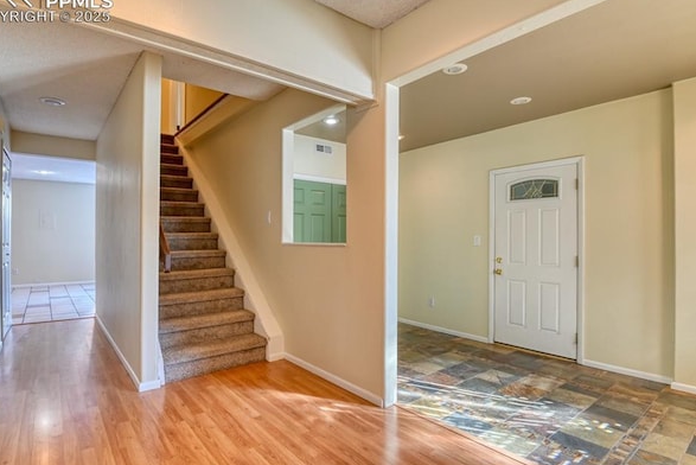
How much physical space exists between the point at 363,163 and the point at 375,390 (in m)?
1.68

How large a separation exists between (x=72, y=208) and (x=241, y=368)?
26.3ft

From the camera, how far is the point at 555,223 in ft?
12.7

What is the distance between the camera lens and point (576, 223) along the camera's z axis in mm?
3713

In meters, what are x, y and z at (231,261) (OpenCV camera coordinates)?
(-1.33, 0.33, 4.21)

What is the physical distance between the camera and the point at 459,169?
4724 millimetres

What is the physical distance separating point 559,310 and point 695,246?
126 centimetres

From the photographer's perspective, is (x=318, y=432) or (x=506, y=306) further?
(x=506, y=306)

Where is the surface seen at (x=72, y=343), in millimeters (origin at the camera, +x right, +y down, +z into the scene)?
(-2985, 1202, 3983)

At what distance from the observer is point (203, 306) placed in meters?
3.70

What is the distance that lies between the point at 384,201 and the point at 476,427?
160 cm

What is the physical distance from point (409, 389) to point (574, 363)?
186 cm

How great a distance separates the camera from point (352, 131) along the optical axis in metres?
2.90

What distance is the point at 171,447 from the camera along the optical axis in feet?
6.78

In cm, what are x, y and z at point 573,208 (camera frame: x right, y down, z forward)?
(225, -24, 374)

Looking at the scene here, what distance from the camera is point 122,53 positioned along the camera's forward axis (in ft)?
8.80

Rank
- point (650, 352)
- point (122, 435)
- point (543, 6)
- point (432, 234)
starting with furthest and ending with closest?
point (432, 234)
point (650, 352)
point (122, 435)
point (543, 6)

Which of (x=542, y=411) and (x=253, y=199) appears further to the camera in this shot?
(x=253, y=199)

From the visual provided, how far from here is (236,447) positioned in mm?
2086

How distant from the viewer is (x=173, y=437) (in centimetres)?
217

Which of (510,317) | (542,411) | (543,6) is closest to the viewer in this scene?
(543,6)

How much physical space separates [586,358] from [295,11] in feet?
12.9

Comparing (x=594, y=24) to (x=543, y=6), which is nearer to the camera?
(x=543, y=6)
